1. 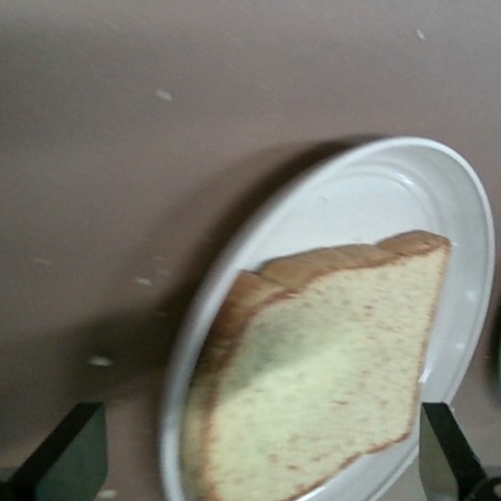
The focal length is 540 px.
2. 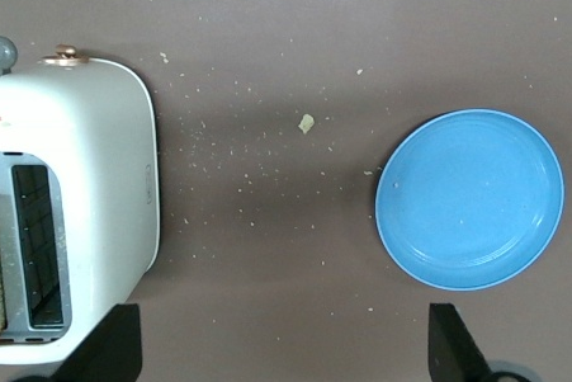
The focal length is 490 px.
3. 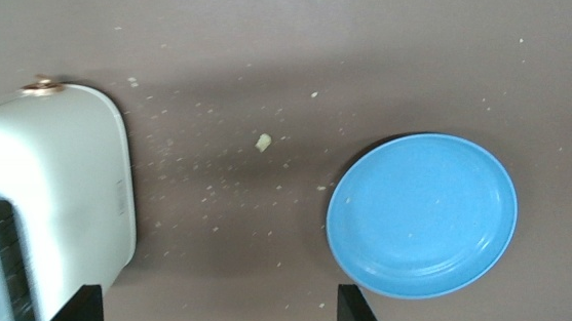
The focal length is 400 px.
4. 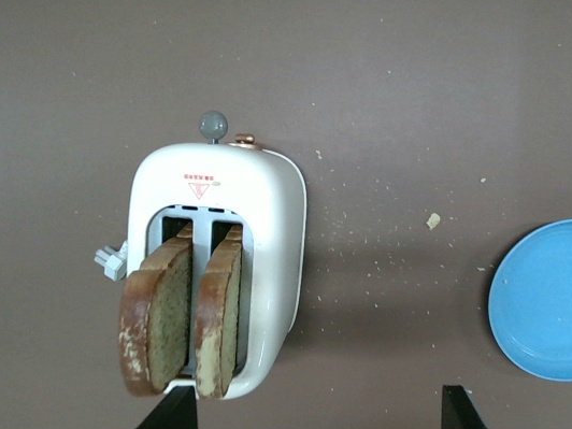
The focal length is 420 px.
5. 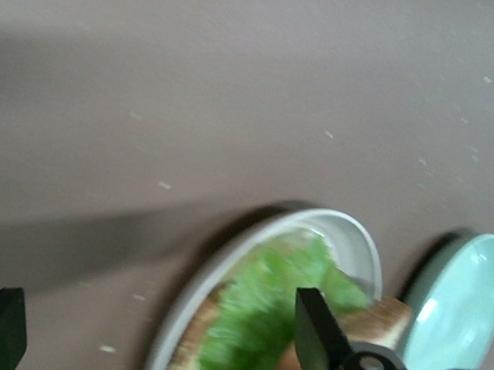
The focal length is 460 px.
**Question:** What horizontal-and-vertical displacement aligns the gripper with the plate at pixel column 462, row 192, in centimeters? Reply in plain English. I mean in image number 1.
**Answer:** Adjust 9.2 centimeters right and 6.1 centimeters up.

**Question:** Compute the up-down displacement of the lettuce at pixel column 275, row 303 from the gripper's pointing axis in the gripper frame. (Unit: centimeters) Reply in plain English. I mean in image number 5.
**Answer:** 5.0 centimeters down in the tool frame.

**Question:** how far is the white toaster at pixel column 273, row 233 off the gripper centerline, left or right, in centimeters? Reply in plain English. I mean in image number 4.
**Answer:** 5.0 centimeters left.

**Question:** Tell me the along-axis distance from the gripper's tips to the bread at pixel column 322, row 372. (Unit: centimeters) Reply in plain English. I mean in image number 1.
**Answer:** Something like 6.0 centimeters.

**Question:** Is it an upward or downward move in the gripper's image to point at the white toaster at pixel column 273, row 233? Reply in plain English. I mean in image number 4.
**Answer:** Up.

